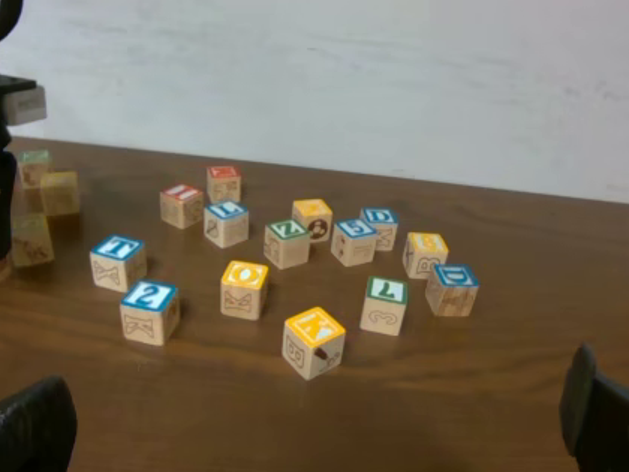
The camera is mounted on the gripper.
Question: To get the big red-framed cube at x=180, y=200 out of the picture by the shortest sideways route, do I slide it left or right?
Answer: left

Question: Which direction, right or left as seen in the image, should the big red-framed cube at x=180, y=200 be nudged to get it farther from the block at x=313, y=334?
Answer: left

